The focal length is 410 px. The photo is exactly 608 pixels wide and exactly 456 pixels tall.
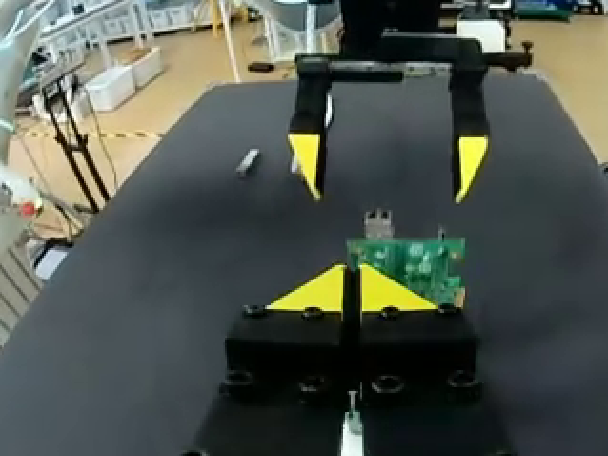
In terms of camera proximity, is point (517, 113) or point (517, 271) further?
point (517, 113)

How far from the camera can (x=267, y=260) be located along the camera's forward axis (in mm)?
429

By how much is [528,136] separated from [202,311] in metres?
0.476

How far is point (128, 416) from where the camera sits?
308 millimetres

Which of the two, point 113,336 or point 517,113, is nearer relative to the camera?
point 113,336

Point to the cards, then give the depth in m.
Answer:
(408,262), 0.221 m

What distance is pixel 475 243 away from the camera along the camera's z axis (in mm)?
387

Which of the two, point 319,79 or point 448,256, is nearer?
point 448,256

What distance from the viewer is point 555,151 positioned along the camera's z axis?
45.6 cm

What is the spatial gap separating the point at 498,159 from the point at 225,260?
360 millimetres

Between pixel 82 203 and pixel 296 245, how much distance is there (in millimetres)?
1930

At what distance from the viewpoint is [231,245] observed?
17.93 inches

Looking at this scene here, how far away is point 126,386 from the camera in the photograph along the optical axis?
0.333 m

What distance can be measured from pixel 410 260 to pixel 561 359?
0.182m

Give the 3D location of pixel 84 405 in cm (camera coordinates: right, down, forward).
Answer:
(-21.0, 18.1, 31.7)

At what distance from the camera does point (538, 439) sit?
0.232m

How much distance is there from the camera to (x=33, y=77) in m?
1.192

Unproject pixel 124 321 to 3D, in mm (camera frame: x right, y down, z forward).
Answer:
(-189, 108, 391)
